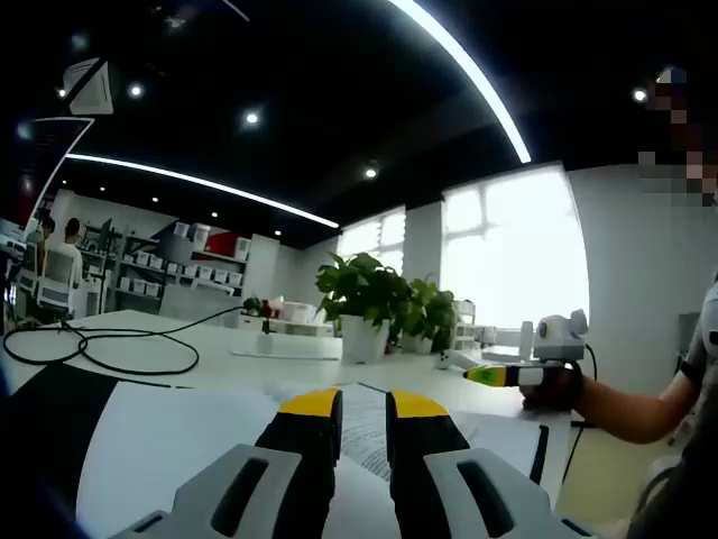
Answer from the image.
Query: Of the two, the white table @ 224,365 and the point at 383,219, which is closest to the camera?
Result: white table @ 224,365
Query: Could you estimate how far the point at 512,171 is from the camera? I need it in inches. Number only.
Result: 86.6
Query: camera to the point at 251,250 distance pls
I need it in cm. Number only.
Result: 470.4
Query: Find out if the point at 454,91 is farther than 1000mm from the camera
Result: Yes.
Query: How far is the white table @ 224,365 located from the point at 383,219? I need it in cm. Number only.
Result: 370.5
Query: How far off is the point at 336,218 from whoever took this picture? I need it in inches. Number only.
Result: 169.2
